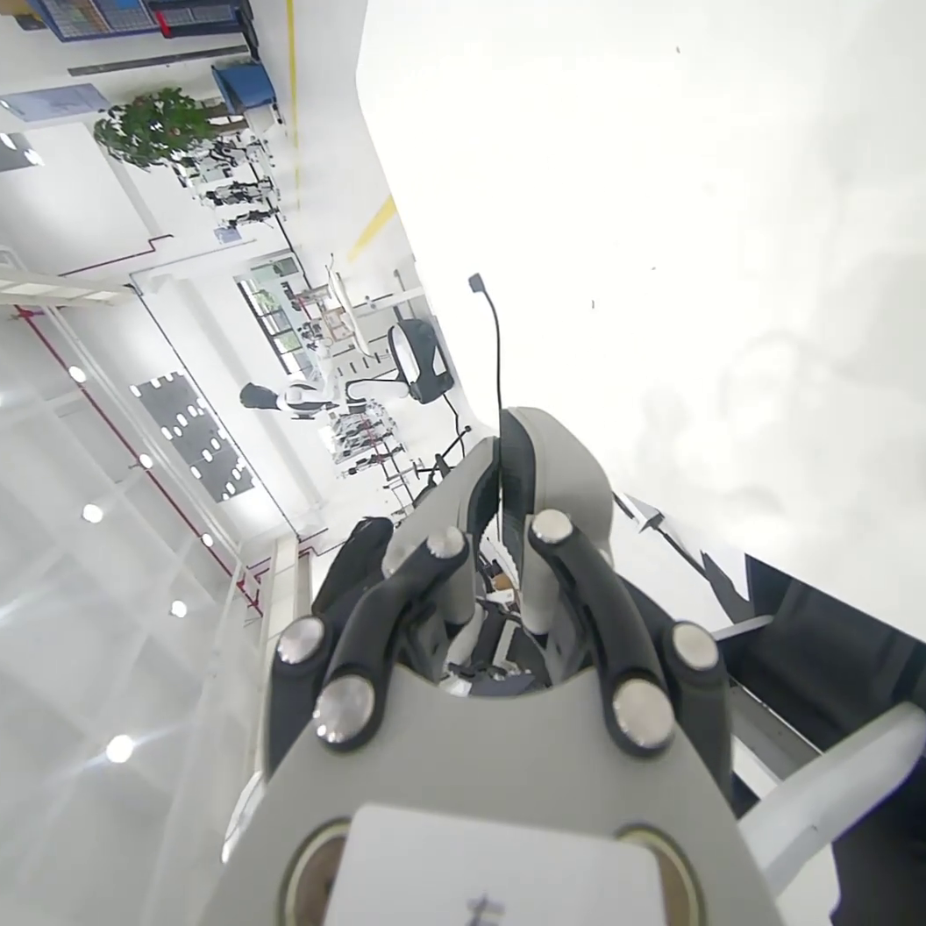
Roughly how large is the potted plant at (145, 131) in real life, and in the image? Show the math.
True span: about 104.8 cm
Opposite edges: (105, 148), (205, 107)
Span in the image = sqrt((205 - 105)^2 + (148 - 107)^2) = 108 px
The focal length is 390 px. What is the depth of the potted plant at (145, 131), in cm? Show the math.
Depth = focal length * true span / span in the image = 390 * 104.8 / 108 = 378.4 cm
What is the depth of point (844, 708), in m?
0.586
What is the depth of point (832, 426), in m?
0.217
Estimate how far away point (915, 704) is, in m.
0.564
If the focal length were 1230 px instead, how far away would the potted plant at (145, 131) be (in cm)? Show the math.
Depth = focal length * true span / span in the image = 1230 * 104.8 / 108 = 1193.6 cm
